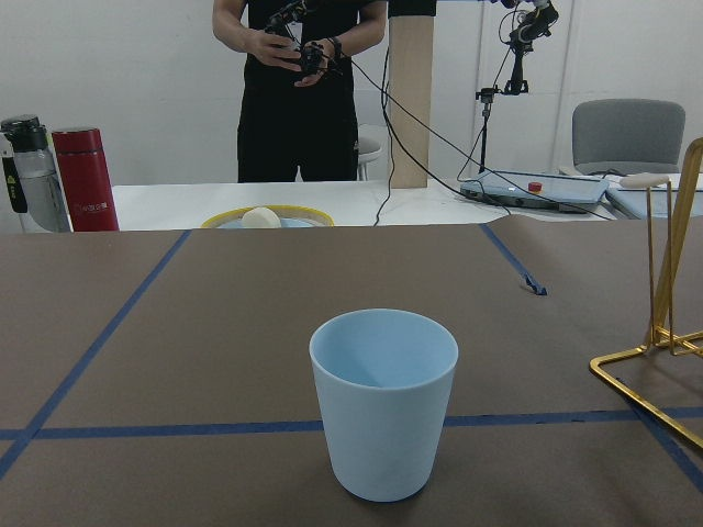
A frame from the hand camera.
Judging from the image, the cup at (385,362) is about 104 mm long.
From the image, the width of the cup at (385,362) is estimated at 64 mm.
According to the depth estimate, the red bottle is 723 mm from the camera.
